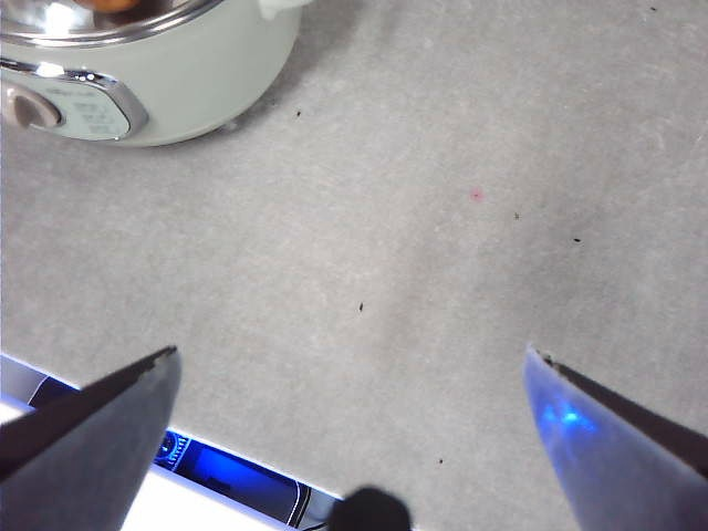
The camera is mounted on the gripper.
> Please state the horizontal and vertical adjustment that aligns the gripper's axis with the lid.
6 in left and 4 in up, then it's aligned.
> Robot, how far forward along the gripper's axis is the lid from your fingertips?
Estimated 7 in.
